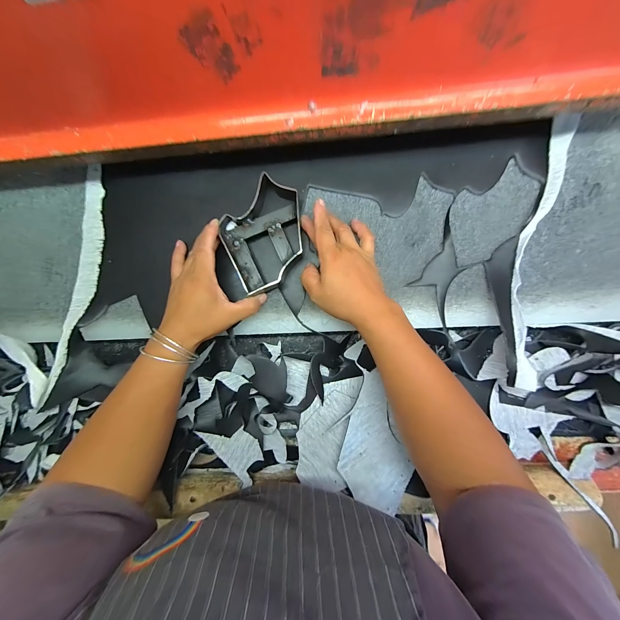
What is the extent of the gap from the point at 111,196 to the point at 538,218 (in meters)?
0.58

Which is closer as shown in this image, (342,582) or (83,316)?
(342,582)

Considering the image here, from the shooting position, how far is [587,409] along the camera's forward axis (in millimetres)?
353

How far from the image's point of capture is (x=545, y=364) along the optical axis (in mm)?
361

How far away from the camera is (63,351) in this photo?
1.211 feet

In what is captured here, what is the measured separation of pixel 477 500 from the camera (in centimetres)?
23.3

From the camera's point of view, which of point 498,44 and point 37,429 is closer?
point 498,44

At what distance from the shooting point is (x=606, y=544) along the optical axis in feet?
4.05

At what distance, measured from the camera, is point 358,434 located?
34.6 cm

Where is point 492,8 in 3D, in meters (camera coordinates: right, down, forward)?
(0.145, -0.240, 0.217)

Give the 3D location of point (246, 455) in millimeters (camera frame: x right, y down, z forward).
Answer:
(-84, 191, 357)

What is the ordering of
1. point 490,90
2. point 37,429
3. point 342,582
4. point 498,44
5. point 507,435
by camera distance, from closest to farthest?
point 342,582, point 498,44, point 490,90, point 507,435, point 37,429

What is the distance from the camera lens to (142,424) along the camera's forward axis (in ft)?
0.94

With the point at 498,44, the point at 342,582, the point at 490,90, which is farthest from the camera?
the point at 490,90

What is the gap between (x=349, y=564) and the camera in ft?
0.61

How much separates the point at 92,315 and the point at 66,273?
0.08 meters

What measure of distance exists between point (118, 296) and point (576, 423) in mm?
638

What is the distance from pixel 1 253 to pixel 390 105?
1.895ft

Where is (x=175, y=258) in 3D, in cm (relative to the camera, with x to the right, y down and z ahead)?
(-18.1, -7.0, 36.7)

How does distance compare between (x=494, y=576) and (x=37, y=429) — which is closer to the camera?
(x=494, y=576)

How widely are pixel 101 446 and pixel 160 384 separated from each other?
0.07 meters

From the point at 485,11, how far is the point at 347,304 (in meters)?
0.27

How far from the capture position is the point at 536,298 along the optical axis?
13.65 inches
